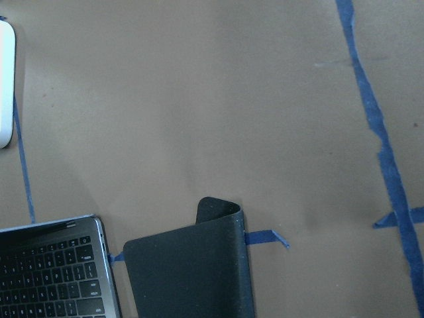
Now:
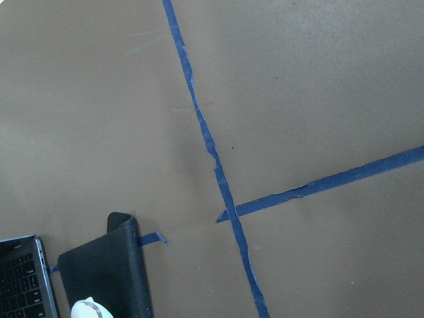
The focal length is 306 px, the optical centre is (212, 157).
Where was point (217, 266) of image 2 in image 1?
[369, 287]
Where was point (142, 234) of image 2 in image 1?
[249, 230]
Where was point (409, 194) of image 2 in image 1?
out of view
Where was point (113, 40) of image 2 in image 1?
out of view
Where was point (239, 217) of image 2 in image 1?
[415, 225]
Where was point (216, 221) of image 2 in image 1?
[375, 226]
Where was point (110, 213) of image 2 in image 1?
[203, 198]
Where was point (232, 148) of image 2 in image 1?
[415, 125]
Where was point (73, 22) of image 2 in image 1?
out of view
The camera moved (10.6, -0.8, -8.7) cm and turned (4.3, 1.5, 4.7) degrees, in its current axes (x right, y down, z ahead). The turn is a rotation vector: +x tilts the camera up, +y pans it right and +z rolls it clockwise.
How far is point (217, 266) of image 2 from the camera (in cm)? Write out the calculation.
Same point in image 1: (369, 287)
Lens distortion: small
With the camera's turn undone = (369, 287) rotated by (-4.3, -1.5, -4.7) degrees = (375, 300)
Shift in x = 375 − 217 = 158 px
Pixels from centre = 375 − 212 = 163 px
Depth = (focal length × move right − pixels from centre × move ahead) / shift = (306 × 10.6 − 163 × (-8.7)) / 158 = (3243.6 − (-1418.1)) / 158 = 4661.7 / 158 = 29.5 cm
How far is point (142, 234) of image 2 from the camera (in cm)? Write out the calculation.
Same point in image 1: (249, 230)
Lens distortion: small
With the camera's turn undone = (249, 230) rotated by (-4.3, -1.5, -4.7) degrees = (248, 251)
Shift in x = 248 − 142 = 106 px
Pixels from centre = 248 − 212 = 36 px
Depth = (focal length × move right − pixels from centre × move ahead) / shift = (306 × 10.6 − 36 × (-8.7)) / 106 = (3243.6 − (-313.2)) / 106 = 3556.8 / 106 = 33.6 cm
